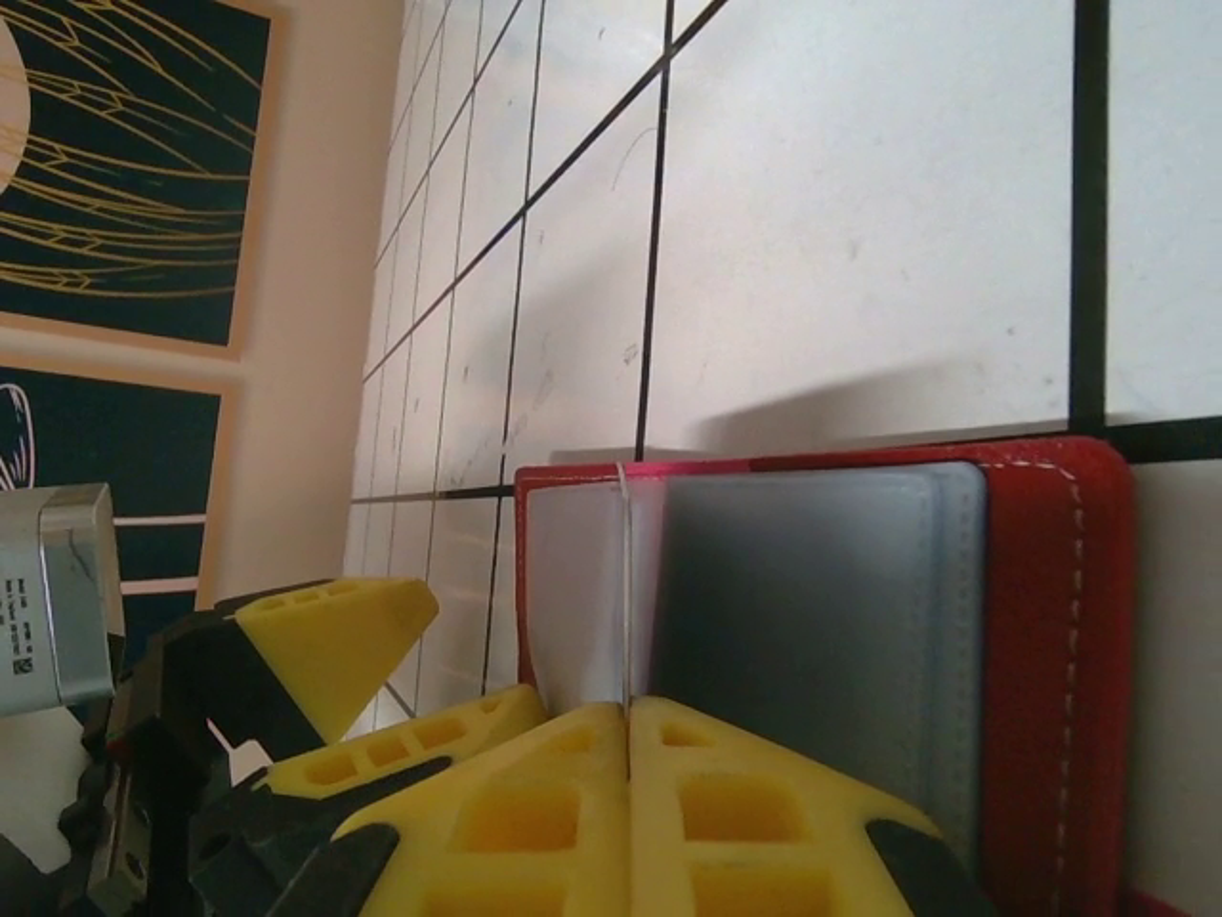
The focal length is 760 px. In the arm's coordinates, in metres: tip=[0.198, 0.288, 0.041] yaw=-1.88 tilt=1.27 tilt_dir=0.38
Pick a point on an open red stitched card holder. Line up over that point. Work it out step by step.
Open red stitched card holder: pixel (1041, 631)
Going straight down, the gripper lands at: (784, 742)
Error right in the image ~ 0.038 m
Error up in the image ~ 0.009 m
Image right, in the arm's axes = (cos(yaw), sin(yaw)) = (cos(-1.88), sin(-1.88)) = (-0.304, -0.953)
Image up, in the arm's axes = (-sin(yaw), cos(yaw)) = (0.953, -0.304)
Move = error right * image right + error up * image up = 0.038 * (-0.304, -0.953) + 0.009 * (0.953, -0.304) = (-0.003, -0.039) m
New position = tip + move = (0.198, 0.288) + (-0.003, -0.039) = (0.195, 0.249) m
Distance to move = sqrt((-0.003)**2 + (-0.039)**2) = 0.039 m
Lined up already (within 0.02 m)? 0.039 >= 0.02, so no
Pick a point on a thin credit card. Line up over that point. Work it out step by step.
Thin credit card: pixel (627, 574)
Going straight down, the gripper lands at: (784, 742)
Error right in the image ~ -0.040 m
Error up in the image ~ 0.031 m
Image right, in the arm's axes = (cos(yaw), sin(yaw)) = (cos(-1.88), sin(-1.88)) = (-0.304, -0.953)
Image up, in the arm's axes = (-sin(yaw), cos(yaw)) = (0.953, -0.304)
Move = error right * image right + error up * image up = -0.040 * (-0.304, -0.953) + 0.031 * (0.953, -0.304) = (0.042, 0.029) m
New position = tip + move = (0.198, 0.288) + (0.042, 0.029) = (0.240, 0.317) m
Distance to move = sqrt(0.042**2 + 0.029**2) = 0.051 m
Lined up already (within 0.02 m)? 0.051 >= 0.02, so no
